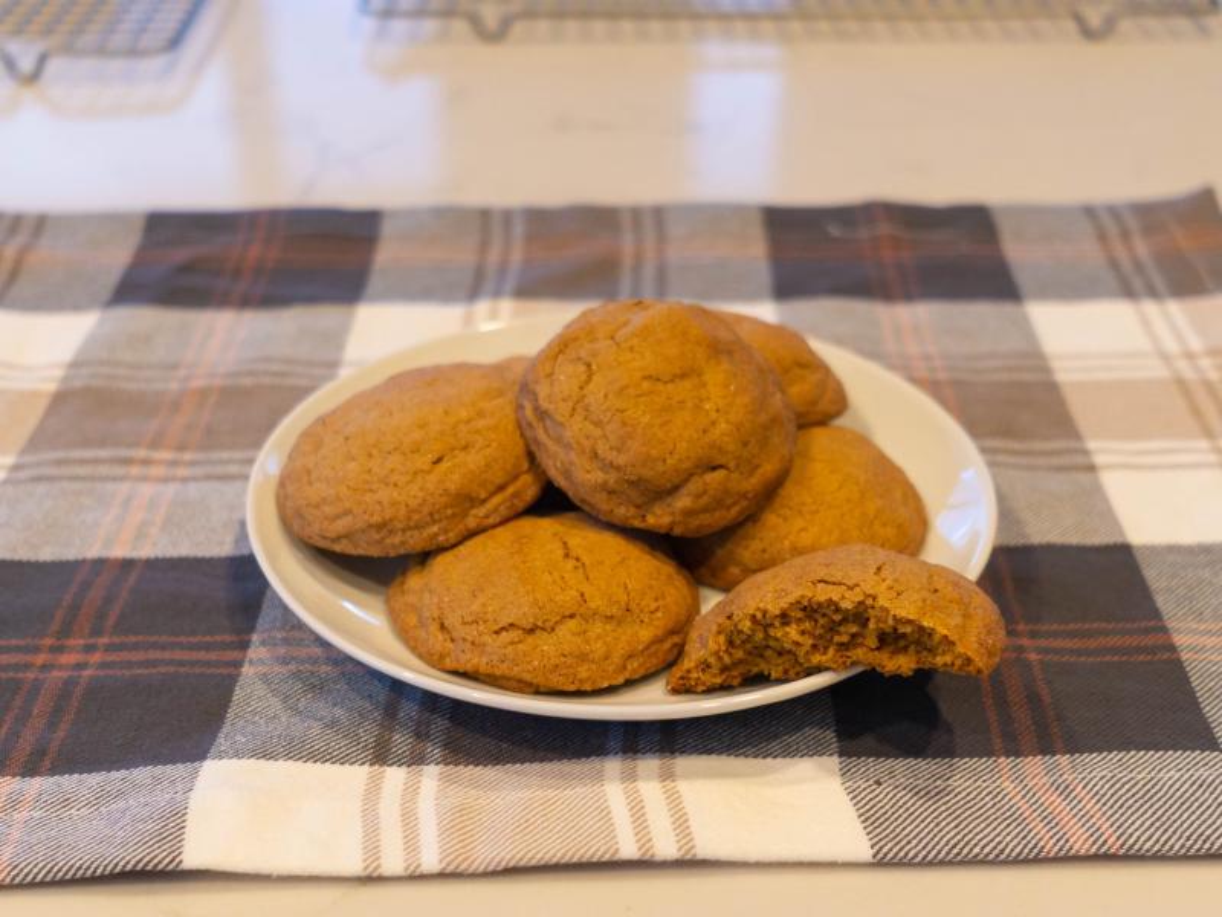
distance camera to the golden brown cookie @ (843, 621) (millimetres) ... 422
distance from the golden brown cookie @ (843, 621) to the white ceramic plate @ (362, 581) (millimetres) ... 140
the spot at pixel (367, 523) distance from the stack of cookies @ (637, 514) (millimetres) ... 72
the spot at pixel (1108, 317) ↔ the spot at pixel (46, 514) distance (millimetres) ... 388
